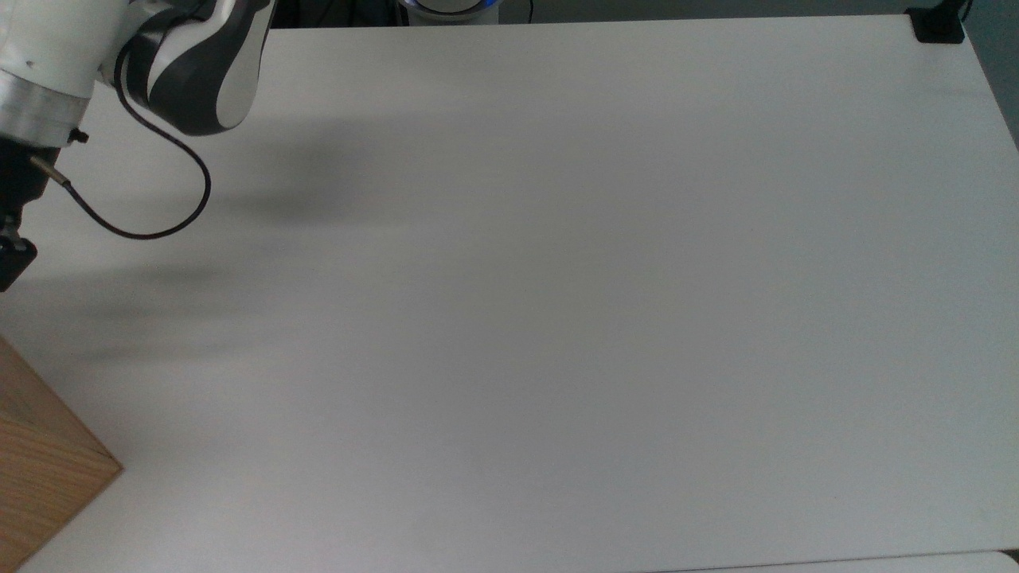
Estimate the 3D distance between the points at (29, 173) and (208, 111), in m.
0.150
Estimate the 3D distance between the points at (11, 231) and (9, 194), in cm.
3.1
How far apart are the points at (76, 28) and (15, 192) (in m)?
0.145
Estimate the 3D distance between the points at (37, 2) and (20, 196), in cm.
15.7
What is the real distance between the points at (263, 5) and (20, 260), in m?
0.301
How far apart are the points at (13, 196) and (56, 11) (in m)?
0.156
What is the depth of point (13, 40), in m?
0.538
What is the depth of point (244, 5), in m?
0.625
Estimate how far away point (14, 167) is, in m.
0.572
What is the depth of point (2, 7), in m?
0.532
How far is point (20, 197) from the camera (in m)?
0.586
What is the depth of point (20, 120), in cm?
55.4
